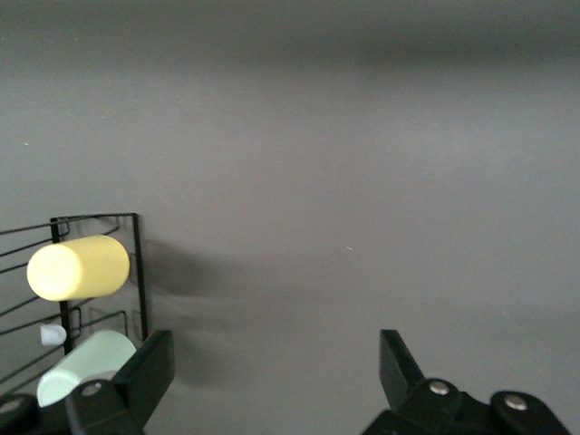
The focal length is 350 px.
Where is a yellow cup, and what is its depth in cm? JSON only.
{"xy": [83, 267], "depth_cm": 37.7}
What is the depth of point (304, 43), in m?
0.44
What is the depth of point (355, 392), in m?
0.49
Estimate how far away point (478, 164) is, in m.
0.43
